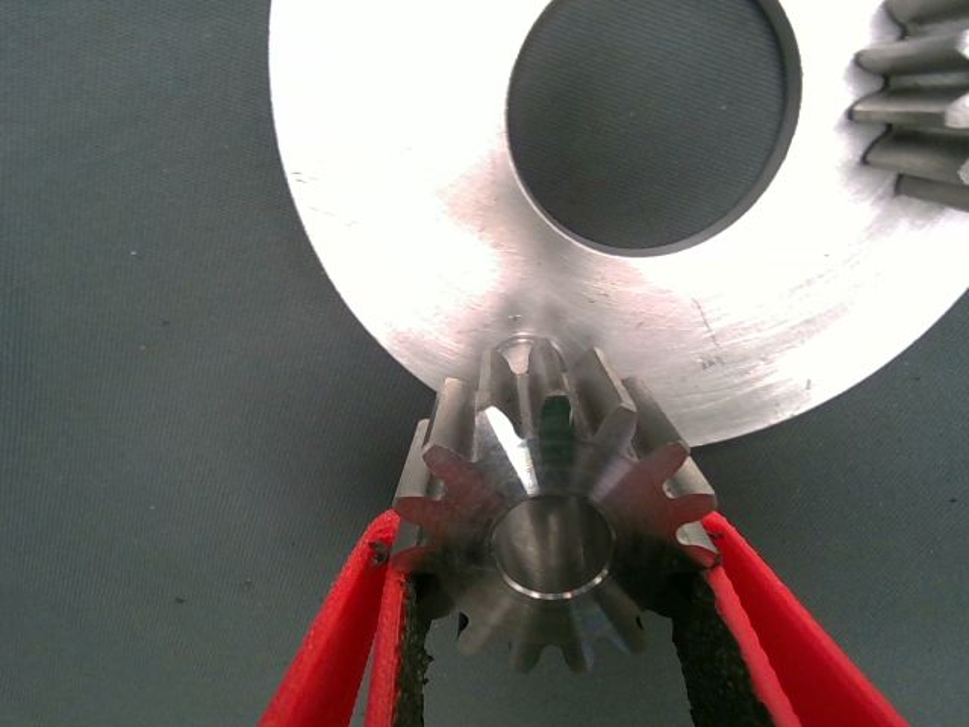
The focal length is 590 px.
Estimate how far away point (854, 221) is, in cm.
10.8
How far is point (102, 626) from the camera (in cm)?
17.4
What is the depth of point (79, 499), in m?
0.156
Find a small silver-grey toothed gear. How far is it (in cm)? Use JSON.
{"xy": [553, 499], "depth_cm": 7.3}
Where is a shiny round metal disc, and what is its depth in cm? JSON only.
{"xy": [751, 321], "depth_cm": 11.7}
